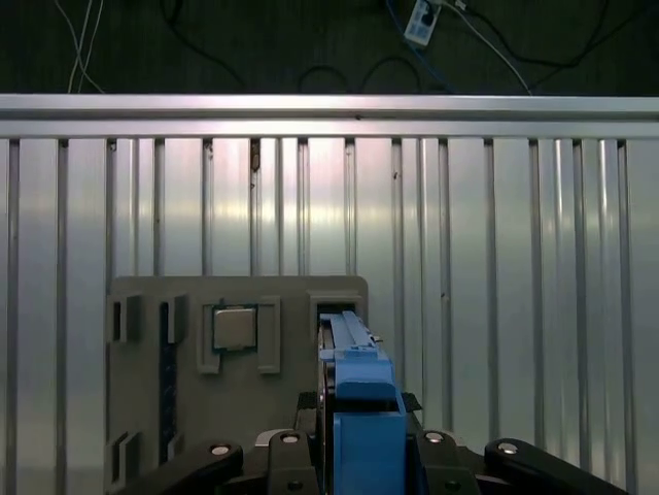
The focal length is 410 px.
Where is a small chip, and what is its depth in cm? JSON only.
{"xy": [235, 328], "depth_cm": 32.1}
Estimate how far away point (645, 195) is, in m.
0.35
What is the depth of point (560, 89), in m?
1.21
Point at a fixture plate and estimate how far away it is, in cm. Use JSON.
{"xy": [145, 414], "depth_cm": 32.5}
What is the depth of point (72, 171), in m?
0.34
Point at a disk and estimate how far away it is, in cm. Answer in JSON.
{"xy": [355, 396], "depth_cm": 12.2}
